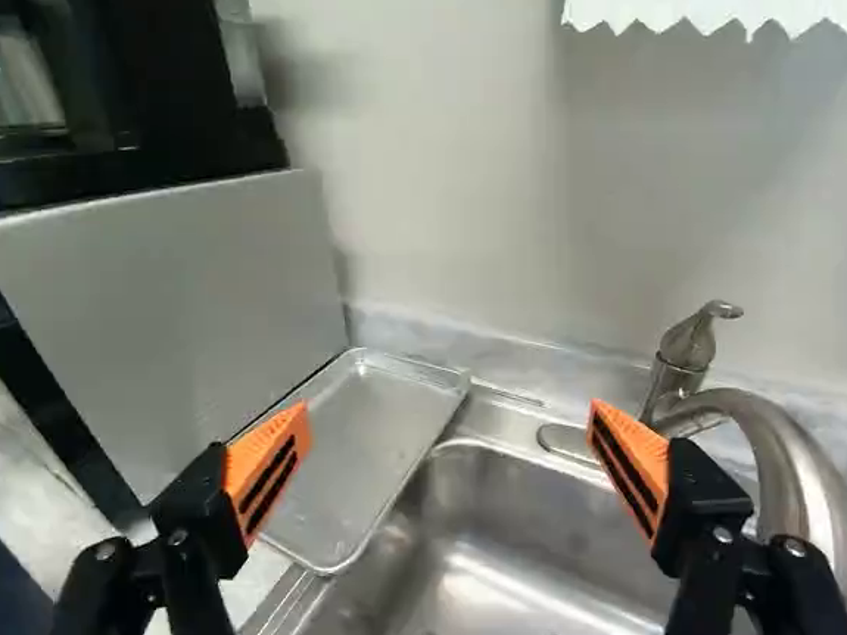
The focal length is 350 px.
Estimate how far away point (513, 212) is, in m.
0.466
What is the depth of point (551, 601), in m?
0.472
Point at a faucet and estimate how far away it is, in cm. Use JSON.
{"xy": [807, 503], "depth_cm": 18.4}
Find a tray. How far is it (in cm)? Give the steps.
Position in the image: (382, 407)
Edges: (274, 544), (399, 358)
Apparent span = √((399 − 274)² + (544 − 358)²) = 224 px
True span ≈ 31.7 cm
Depth = focal length × true span / apparent span = 350 × 31.7 / 224 = 49.5 cm
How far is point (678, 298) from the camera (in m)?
0.433
